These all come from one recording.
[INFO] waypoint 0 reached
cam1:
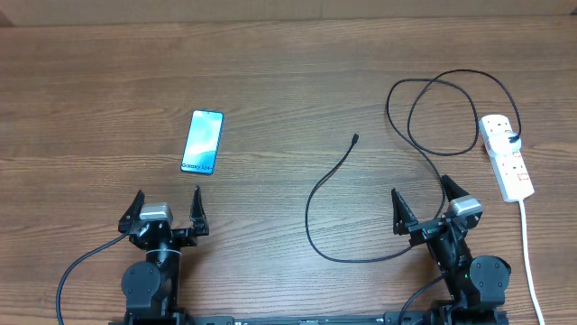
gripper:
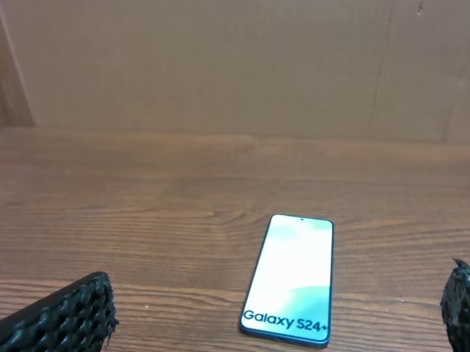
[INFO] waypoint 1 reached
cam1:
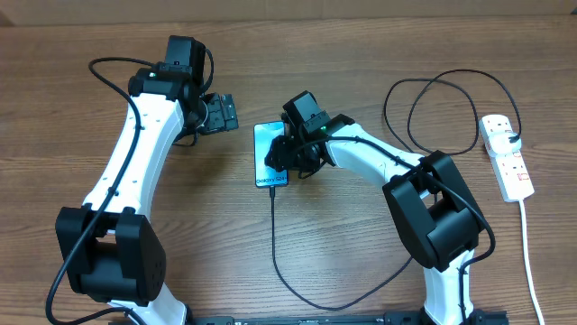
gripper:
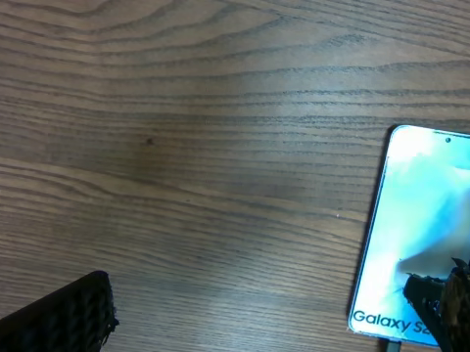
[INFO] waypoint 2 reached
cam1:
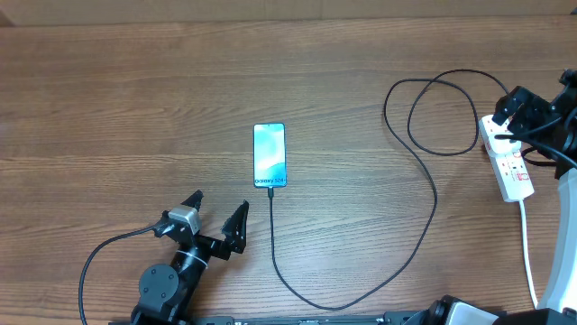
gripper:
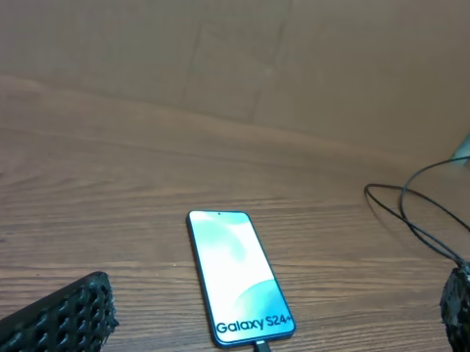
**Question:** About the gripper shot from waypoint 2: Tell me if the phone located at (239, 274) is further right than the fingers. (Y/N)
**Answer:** N.

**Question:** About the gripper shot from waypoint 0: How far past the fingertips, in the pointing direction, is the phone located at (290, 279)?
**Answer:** 15.7 cm.

